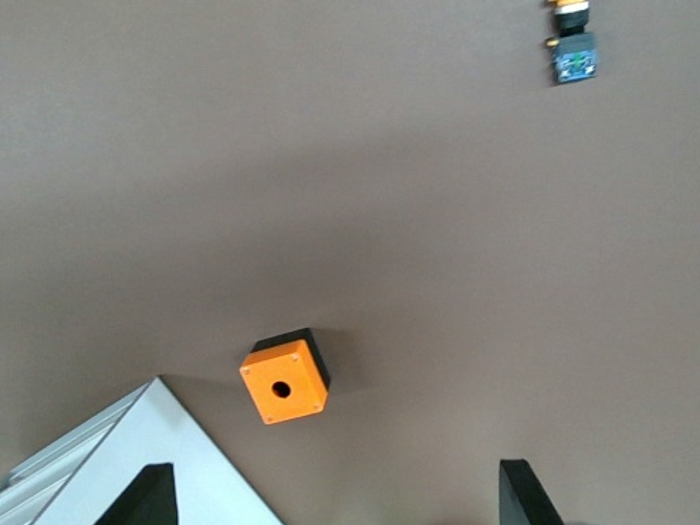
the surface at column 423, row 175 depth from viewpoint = 57.0 cm
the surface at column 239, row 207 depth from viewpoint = 60.9 cm
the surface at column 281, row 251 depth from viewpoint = 61.9 cm
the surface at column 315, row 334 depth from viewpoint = 64.7 cm
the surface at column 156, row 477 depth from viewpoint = 14.2 cm
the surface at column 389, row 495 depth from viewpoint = 71.2 cm
